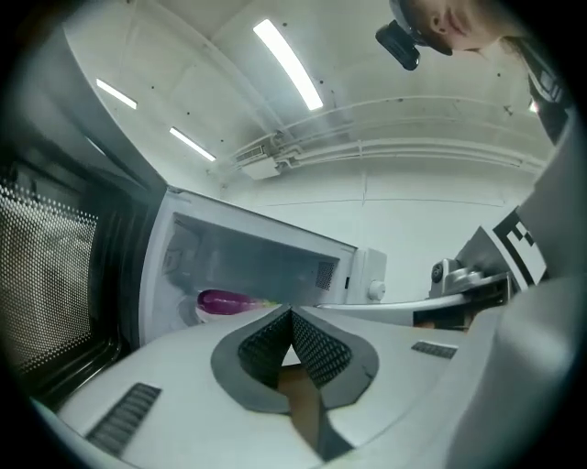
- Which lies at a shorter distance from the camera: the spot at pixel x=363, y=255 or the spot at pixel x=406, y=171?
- the spot at pixel x=363, y=255
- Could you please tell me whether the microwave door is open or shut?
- It is open.
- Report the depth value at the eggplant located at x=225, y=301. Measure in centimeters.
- 23.8 cm
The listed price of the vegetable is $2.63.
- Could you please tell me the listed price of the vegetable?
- The listed price of the vegetable is $2.63.
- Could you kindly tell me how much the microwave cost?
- I'm sorry, but the photo doesn't show what the microwave cost.
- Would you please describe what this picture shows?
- A wide-angle view from a gripper shows an open white microwave with a purple eggplant-like object in it, in a white room with ceiling lights and part of a person at the top right.
